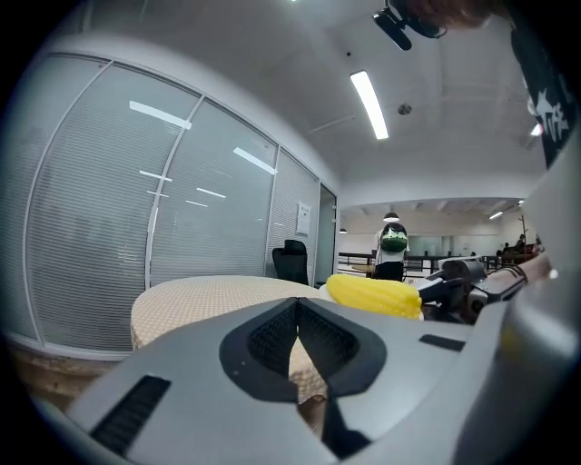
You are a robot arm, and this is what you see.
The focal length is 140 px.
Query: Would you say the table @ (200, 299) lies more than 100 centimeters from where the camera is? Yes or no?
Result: no
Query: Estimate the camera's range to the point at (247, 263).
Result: 129 centimeters
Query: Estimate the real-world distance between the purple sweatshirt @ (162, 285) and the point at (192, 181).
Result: not in view
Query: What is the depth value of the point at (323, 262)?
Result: 280 centimeters
